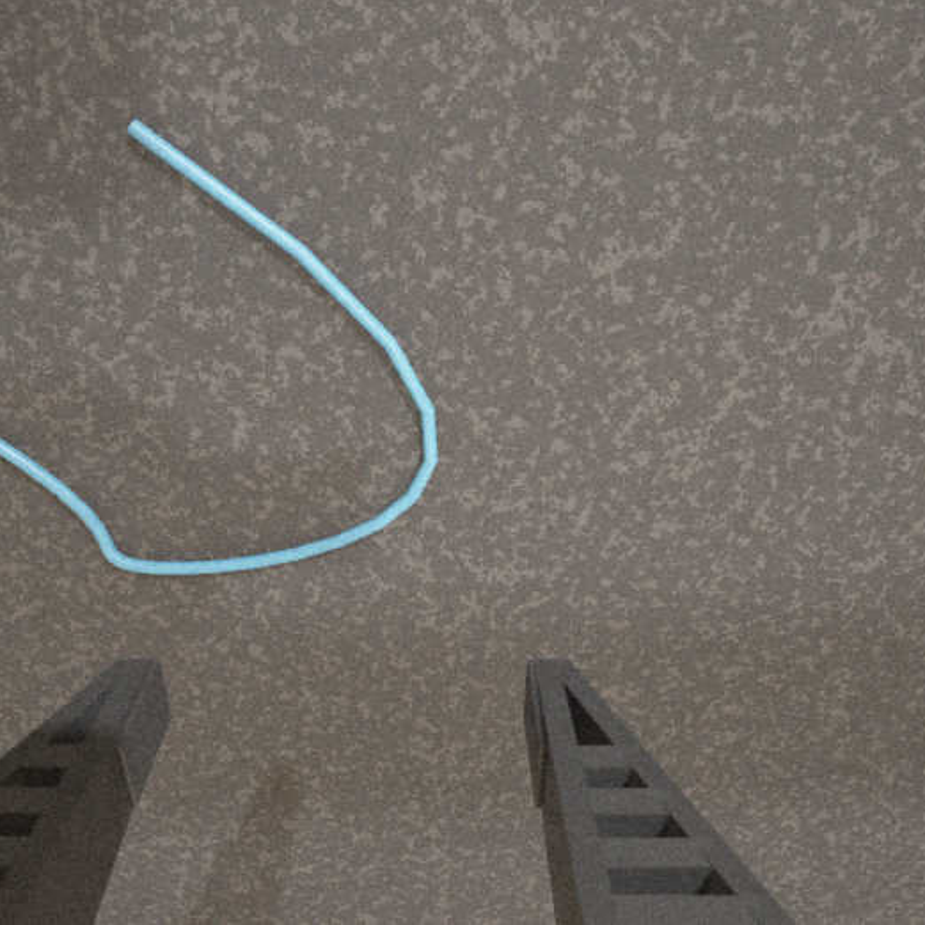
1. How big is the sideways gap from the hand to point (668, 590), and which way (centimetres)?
Right by 7.7 cm
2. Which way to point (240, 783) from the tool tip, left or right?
Left
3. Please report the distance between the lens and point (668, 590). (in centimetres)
Roughly 21.1 cm
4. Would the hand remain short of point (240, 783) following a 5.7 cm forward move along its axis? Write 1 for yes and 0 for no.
1
